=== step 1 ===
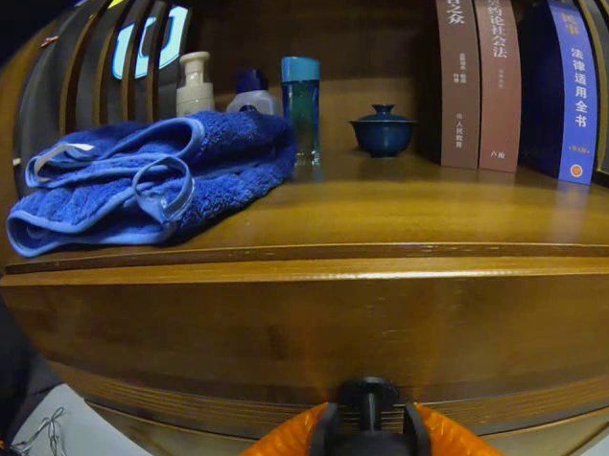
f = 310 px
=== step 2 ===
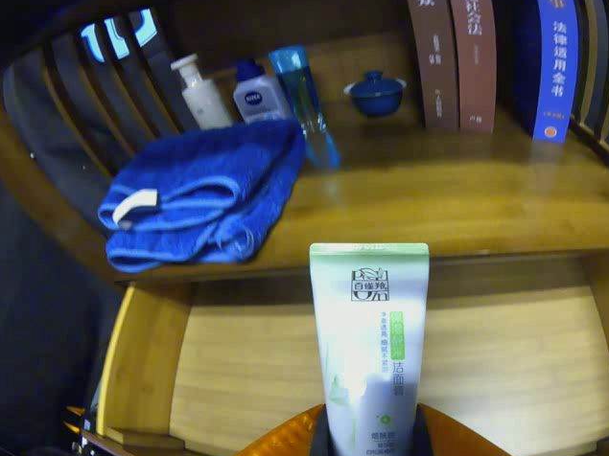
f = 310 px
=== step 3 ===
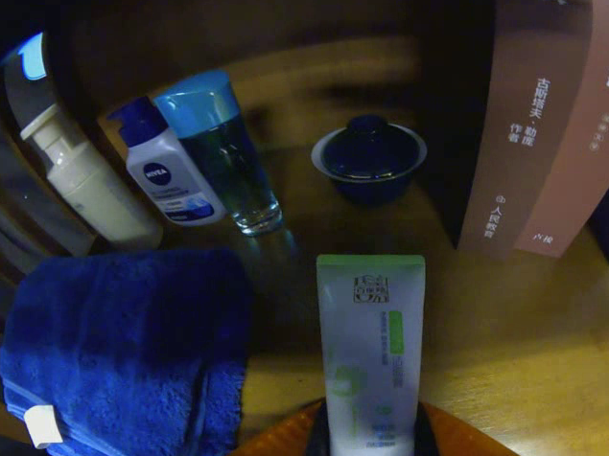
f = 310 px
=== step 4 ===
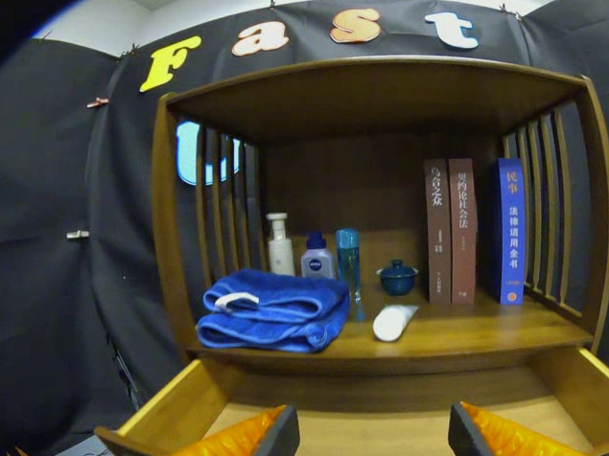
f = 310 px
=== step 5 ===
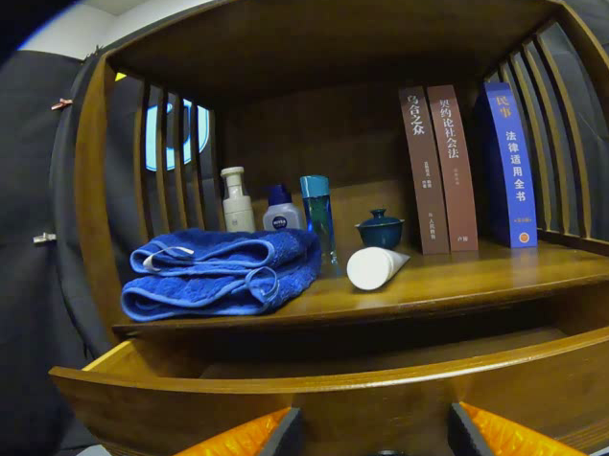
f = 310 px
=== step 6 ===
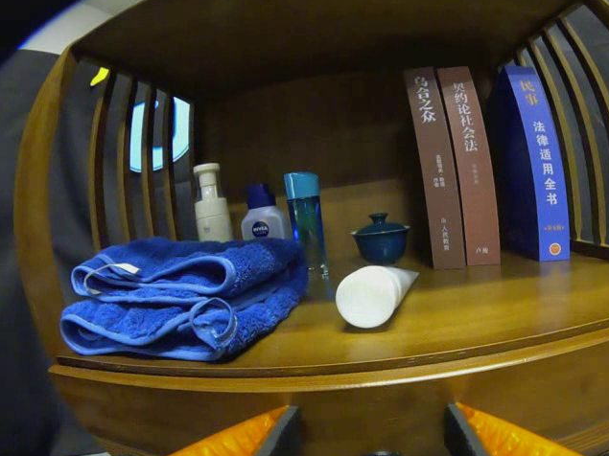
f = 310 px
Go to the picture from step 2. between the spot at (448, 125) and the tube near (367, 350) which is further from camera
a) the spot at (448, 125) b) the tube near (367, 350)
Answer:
a
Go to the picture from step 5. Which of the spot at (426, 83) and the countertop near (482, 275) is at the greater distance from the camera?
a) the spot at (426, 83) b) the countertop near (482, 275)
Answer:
a
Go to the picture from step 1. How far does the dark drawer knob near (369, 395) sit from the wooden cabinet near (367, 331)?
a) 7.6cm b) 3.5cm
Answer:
b
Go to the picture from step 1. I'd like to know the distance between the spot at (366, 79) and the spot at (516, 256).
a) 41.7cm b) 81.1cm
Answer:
a
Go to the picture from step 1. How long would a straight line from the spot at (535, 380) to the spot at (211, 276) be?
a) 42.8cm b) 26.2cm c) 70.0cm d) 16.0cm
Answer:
d
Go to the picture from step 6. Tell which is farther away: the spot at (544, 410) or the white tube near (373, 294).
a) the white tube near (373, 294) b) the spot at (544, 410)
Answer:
a
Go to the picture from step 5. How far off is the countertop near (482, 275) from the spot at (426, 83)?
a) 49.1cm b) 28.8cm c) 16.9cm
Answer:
a
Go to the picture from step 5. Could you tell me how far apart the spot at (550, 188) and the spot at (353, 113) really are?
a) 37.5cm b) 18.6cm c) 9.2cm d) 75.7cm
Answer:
a
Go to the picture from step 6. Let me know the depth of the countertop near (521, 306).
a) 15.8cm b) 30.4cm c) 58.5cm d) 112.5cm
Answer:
a
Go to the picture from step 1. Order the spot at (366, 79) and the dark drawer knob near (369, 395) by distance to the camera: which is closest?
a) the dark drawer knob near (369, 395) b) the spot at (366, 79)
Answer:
a
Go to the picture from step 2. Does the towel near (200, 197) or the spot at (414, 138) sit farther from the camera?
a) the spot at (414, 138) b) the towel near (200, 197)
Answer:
a
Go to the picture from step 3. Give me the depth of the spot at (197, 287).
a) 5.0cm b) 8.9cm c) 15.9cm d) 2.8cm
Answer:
c
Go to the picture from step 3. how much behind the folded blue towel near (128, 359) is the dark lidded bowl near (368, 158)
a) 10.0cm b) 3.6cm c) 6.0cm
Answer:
c
